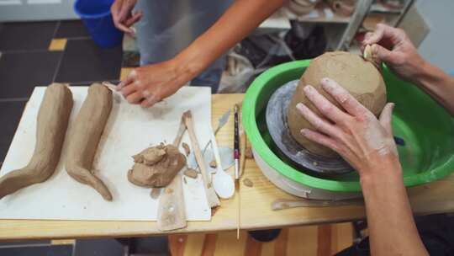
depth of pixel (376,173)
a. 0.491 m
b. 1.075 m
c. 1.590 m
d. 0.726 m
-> a
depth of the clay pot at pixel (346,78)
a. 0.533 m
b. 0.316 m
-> a
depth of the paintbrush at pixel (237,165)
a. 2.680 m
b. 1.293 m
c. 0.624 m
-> c
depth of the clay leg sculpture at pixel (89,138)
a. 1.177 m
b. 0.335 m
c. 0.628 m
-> c
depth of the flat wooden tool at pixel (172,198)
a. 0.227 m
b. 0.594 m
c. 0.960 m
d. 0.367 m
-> b
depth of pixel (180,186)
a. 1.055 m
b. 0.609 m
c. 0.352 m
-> b
